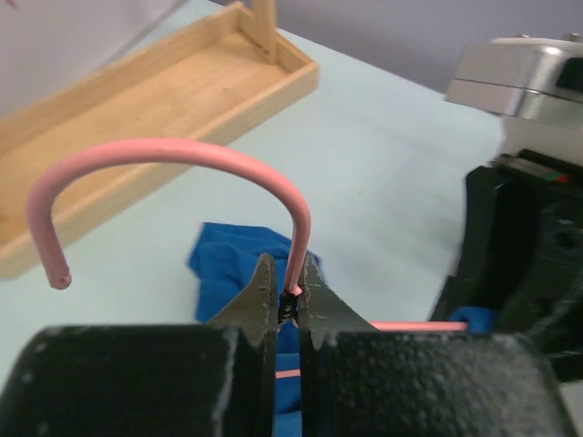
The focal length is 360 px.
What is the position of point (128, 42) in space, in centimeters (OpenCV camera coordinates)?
(-33.8, -36.5, 71.9)

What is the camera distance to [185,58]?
67.6 cm

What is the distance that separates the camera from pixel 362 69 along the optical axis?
0.677m

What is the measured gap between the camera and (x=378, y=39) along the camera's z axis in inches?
27.28

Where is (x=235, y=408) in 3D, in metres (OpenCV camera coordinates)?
(-0.006, 0.020, 0.037)

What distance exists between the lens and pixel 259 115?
1.931 ft

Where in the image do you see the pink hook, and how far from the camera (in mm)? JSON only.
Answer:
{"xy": [174, 153], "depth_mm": 72}

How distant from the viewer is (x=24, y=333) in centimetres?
46.4

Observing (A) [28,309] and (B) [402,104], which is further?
(B) [402,104]

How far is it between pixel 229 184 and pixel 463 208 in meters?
0.364

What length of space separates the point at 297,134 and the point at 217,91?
0.573ft

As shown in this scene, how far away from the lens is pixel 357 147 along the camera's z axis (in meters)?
0.595

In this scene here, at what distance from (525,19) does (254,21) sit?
0.457 meters

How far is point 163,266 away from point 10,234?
0.232 meters

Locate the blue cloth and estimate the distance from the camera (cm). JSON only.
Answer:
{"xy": [228, 259], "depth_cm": 46.9}

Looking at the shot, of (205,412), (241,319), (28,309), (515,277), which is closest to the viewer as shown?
(205,412)

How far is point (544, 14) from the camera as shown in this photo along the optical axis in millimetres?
522

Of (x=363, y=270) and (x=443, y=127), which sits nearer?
(x=363, y=270)

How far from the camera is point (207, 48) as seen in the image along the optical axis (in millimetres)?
692
